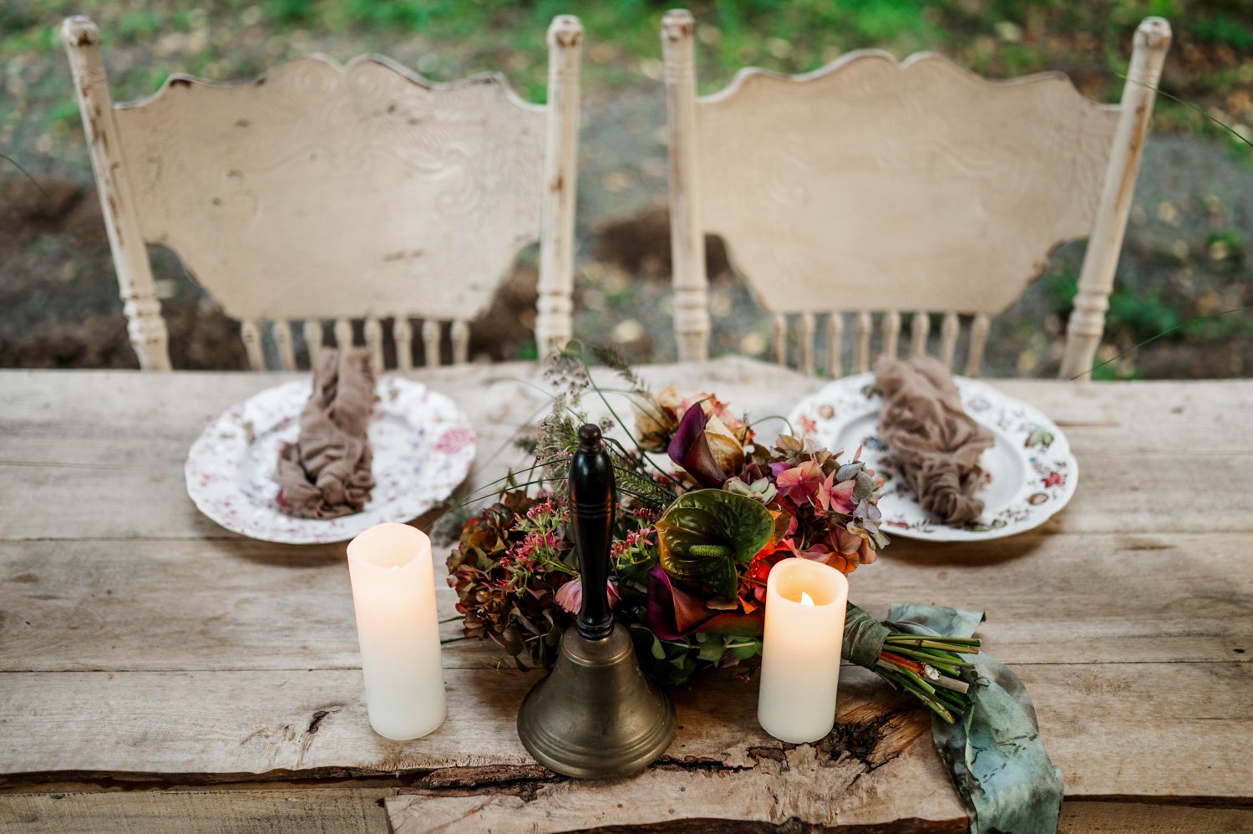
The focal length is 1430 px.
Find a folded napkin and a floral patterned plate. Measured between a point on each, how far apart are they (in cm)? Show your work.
Folded napkin: at (331, 440), depth ~ 128.2 cm
Floral patterned plate: at (273, 422), depth ~ 136.6 cm
Difference in the image plane ~ 7.5 cm
Depth difference = 136.6 - 128.2 = 8.4 cm
Straight-line distance = sqrt(difference in the image plane**2 + depth difference**2) = sqrt(7.5**2 + 8.4**2) = 11.3 cm
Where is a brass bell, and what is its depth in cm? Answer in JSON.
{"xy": [596, 655], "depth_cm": 98.0}
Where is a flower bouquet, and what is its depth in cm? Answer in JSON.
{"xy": [686, 541], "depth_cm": 97.9}
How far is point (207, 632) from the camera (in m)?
1.124
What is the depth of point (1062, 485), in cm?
126.4
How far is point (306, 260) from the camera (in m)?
1.584
